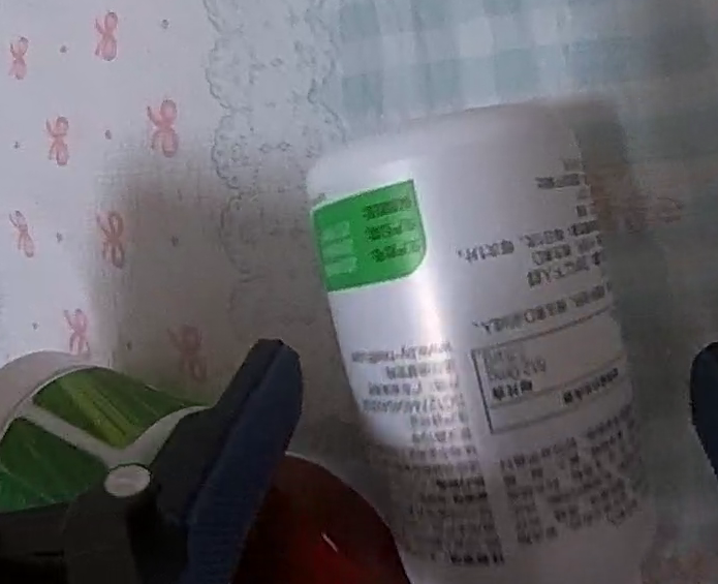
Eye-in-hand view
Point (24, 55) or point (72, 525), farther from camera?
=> point (24, 55)
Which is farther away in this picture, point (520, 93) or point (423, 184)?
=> point (520, 93)
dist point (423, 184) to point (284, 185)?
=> 0.066 m
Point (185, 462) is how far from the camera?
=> 0.087 m
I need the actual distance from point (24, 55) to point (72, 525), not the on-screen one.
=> 0.173 m
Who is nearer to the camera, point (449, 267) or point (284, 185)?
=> point (449, 267)
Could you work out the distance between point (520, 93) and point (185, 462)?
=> 0.092 m
